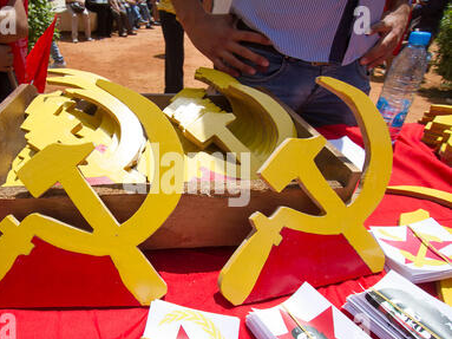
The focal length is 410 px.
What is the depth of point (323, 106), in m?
1.425
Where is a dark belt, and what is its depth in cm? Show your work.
Location: (272, 47)
Edge pixels: (236, 27), (331, 65)
Size in the image = √((331 - 236)² + (65 - 27)²) = 102 px
Real size ≈ 31.7 cm
Depth = focal length × real size / size in the image = 410 × 31.7 / 102 = 127.4 cm
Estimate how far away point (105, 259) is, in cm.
84.4
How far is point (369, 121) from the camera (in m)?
0.945
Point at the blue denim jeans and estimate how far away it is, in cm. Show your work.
Location: (307, 89)
Edge pixels: (240, 77), (367, 93)
Size in the image = √((367 - 240)² + (93 - 77)²) = 128 px
Real size ≈ 40.8 cm
Depth = focal length × real size / size in the image = 410 × 40.8 / 128 = 130.7 cm
